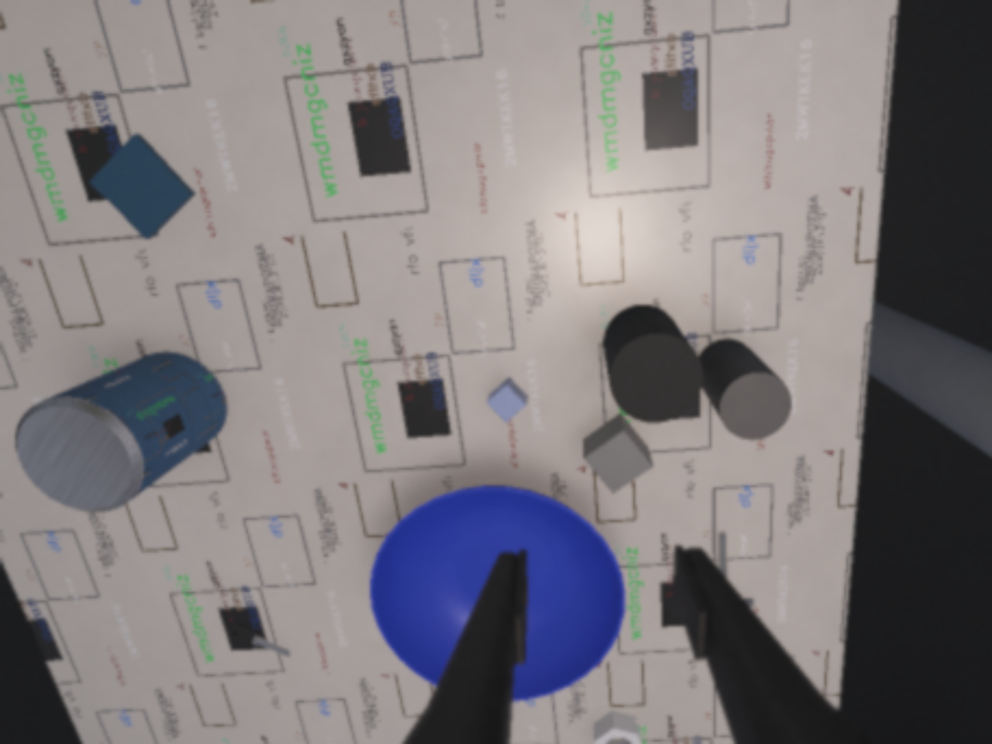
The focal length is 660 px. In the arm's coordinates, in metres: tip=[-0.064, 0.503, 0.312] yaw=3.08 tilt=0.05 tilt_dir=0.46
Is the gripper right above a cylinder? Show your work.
Cylinder: pixel (651, 364)
Spot straight below the gripper: (581, 296)
Error right in the image: about 0.040 m
Error up in the image: about -0.024 m
Image right, in the arm's axes = (cos(yaw), sin(yaw)) = (cos(3.08), sin(3.08)) = (-0.998, 0.062)
Image up, in the arm's axes = (-sin(yaw), cos(yaw)) = (-0.062, -0.998)
Move = error right * image right + error up * image up = 0.040 * (-0.998, 0.062) + (-0.024) * (-0.062, -0.998) = (-0.038, 0.026) m
New position = tip + move = (-0.064, 0.503) + (-0.038, 0.026) = (-0.102, 0.529) m
Distance to move = sqrt((-0.038)^2 + 0.026^2) = 0.046 m
Lined up (within 0.02 m)? 0.046 >= 0.02, so no
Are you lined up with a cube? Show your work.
Cube: pixel (507, 399)
Spot straight below the gripper: (581, 296)
Error right in the image: about -0.051 m
Error up in the image: about -0.067 m
Image right, in the arm's axes = (cos(yaw), sin(yaw)) = (cos(3.08), sin(3.08)) = (-0.998, 0.062)
Image up, in the arm's axes = (-sin(yaw), cos(yaw)) = (-0.062, -0.998)
Move = error right * image right + error up * image up = -0.051 * (-0.998, 0.062) + (-0.067) * (-0.062, -0.998) = (0.055, 0.064) m
New position = tip + move = (-0.064, 0.503) + (0.055, 0.064) = (-0.009, 0.567) m
Distance to move = sqrt(0.055^2 + 0.064^2) = 0.084 m
Lined up (within 0.02 m)? 0.084 >= 0.02, so no
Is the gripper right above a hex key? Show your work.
Hex key: pixel (723, 560)
Spot straight below the gripper: (581, 296)
Error right in the image: about 0.111 m
Error up in the image: about -0.208 m
Image right, in the arm's axes = (cos(yaw), sin(yaw)) = (cos(3.08), sin(3.08)) = (-0.998, 0.062)
Image up, in the arm's axes = (-sin(yaw), cos(yaw)) = (-0.062, -0.998)
Move = error right * image right + error up * image up = 0.111 * (-0.998, 0.062) + (-0.208) * (-0.062, -0.998) = (-0.098, 0.214) m
New position = tip + move = (-0.064, 0.503) + (-0.098, 0.214) = (-0.162, 0.717) m
Distance to move = sqrt((-0.098)^2 + 0.214^2) = 0.235 m
Lined up (within 0.02 m)? 0.235 >= 0.02, so no
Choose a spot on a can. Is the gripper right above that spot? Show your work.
Can: pixel (120, 431)
Spot straight below the gripper: (581, 296)
Error right in the image: about -0.266 m
Error up in the image: about -0.055 m
Image right, in the arm's axes = (cos(yaw), sin(yaw)) = (cos(3.08), sin(3.08)) = (-0.998, 0.062)
Image up, in the arm's axes = (-sin(yaw), cos(yaw)) = (-0.062, -0.998)
Move = error right * image right + error up * image up = -0.266 * (-0.998, 0.062) + (-0.055) * (-0.062, -0.998) = (0.269, 0.038) m
New position = tip + move = (-0.064, 0.503) + (0.269, 0.038) = (0.205, 0.541) m
Distance to move = sqrt(0.269^2 + 0.038^2) = 0.272 m
Lined up (within 0.02 m)? 0.272 >= 0.02, so no
